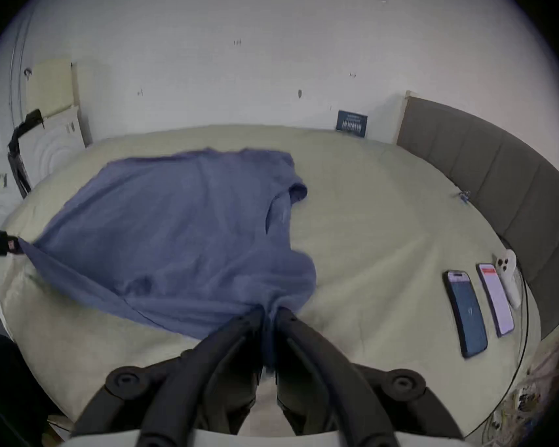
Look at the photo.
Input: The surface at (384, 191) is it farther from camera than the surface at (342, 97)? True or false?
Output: False
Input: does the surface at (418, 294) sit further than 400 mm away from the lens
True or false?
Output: False
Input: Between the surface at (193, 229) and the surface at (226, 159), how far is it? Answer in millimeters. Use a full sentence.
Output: Measured point to point, the surface at (226, 159) and the surface at (193, 229) are 165 mm apart.
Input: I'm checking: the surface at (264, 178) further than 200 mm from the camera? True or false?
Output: True
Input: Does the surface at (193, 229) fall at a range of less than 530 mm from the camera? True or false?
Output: True
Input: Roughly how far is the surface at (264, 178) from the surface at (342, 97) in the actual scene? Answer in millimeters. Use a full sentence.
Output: A string stretched from the surface at (264, 178) to the surface at (342, 97) would measure 885 mm.
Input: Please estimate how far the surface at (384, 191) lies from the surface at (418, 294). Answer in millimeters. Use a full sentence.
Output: The direct distance between the surface at (384, 191) and the surface at (418, 294) works out to 265 mm.
